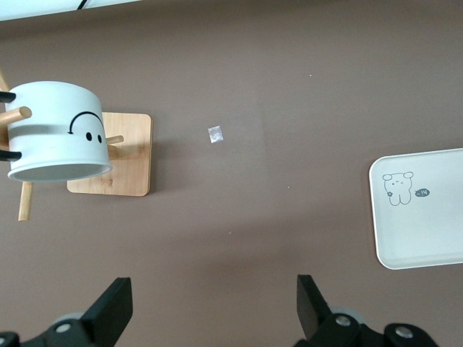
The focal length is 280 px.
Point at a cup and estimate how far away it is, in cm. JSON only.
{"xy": [57, 131], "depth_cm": 26.6}
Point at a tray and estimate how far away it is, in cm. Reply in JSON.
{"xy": [427, 217], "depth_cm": 53.8}
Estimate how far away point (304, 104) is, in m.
0.541
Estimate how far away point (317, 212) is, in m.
0.545
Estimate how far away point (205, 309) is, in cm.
55.4
